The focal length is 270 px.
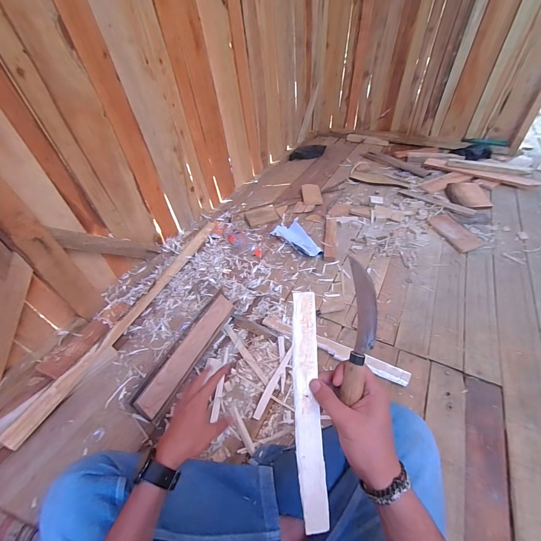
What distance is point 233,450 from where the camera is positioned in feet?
2.13

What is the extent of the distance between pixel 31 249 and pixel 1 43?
1.499 feet

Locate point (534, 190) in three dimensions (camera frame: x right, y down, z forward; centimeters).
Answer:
(135.3, -40.8, 140.0)

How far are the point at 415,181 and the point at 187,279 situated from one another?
1349 millimetres

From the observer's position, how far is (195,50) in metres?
1.05

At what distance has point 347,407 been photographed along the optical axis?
30.0 cm

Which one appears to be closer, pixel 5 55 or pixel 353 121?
pixel 5 55

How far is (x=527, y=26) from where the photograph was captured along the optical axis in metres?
1.43

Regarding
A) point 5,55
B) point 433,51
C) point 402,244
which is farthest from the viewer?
point 433,51

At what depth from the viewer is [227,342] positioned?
859mm

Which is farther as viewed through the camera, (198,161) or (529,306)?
(198,161)

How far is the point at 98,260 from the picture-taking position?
36.44 inches

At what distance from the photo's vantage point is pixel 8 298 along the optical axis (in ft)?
2.33

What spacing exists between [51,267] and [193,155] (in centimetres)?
70.1

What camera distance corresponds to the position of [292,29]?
156.3 cm

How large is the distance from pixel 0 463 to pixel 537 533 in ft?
3.85

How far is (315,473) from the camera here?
12.03 inches

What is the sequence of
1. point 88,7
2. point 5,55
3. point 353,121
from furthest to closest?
point 353,121
point 88,7
point 5,55

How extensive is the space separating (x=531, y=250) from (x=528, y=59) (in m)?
1.20

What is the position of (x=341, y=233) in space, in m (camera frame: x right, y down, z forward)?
(0.319, -0.165, 1.230)

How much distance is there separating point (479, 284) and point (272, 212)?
899mm

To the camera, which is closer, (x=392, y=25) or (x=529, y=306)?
(x=529, y=306)

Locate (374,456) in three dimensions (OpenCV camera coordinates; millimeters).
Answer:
(107, 192, 283)
